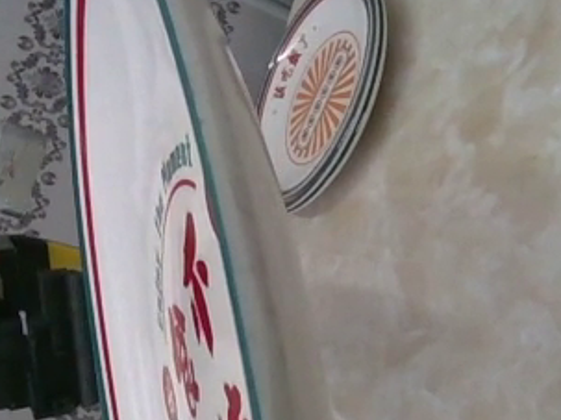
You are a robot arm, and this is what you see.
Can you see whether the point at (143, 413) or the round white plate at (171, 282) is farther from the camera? the point at (143, 413)
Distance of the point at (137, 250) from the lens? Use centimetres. about 17.9 centimetres
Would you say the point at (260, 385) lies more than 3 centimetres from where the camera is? yes
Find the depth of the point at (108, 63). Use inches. about 6.5 inches
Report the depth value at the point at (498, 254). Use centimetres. about 38.6 centimetres
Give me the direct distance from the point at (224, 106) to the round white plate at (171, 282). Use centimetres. about 9.6 centimetres
